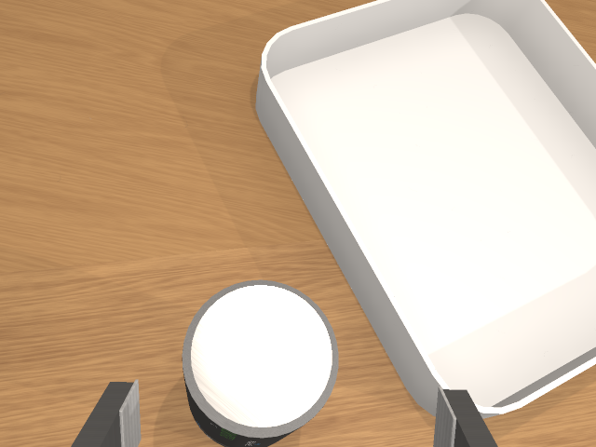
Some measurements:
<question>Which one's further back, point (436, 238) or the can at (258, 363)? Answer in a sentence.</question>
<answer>When point (436, 238) and the can at (258, 363) are compared by camera distance, the farther is point (436, 238).</answer>
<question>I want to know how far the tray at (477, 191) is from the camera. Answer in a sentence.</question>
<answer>The tray at (477, 191) is at a depth of 45.7 cm.</answer>
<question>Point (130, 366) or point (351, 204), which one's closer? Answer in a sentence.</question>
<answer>Weighing point (351, 204) against point (130, 366) for camera distance, the nearer is point (130, 366).</answer>
